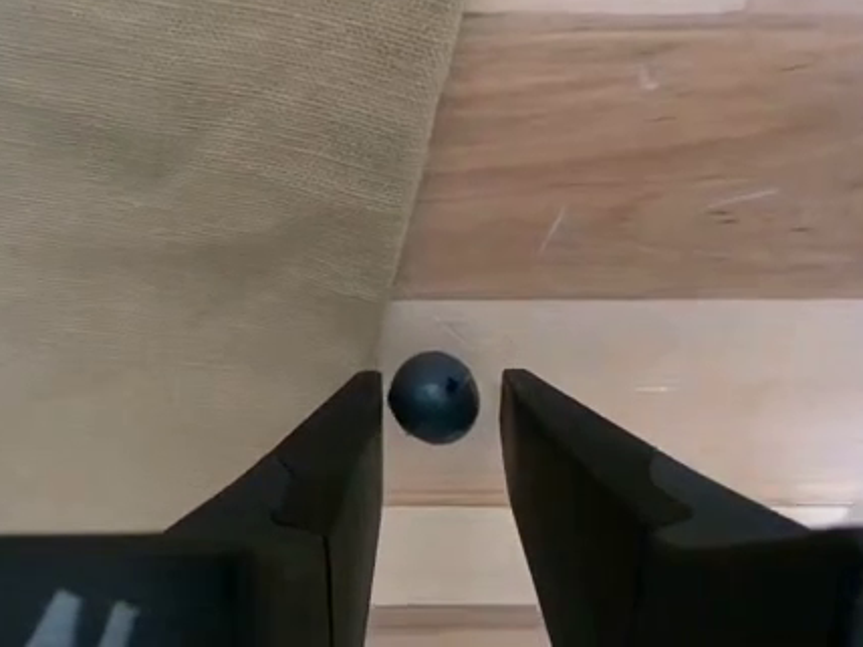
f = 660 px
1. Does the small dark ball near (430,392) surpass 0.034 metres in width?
no
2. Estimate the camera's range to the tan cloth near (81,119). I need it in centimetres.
approximately 8.8 centimetres
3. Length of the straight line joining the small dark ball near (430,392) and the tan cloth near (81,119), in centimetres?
approximately 6.6 centimetres
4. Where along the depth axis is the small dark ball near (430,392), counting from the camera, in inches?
approximately 4.2 inches
